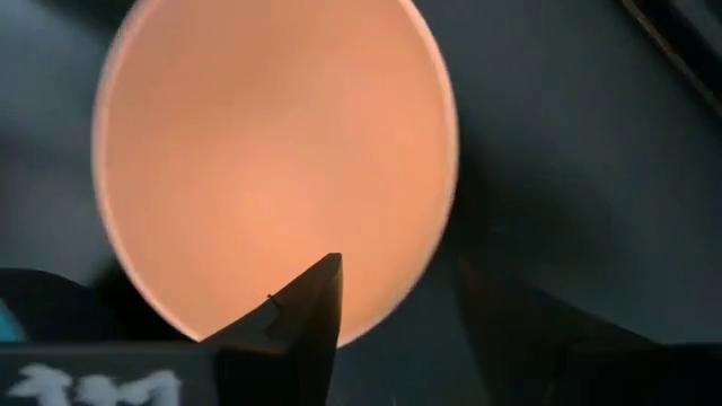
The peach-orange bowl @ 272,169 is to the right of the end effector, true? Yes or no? no
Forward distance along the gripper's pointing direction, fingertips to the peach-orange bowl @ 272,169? 3.2 in
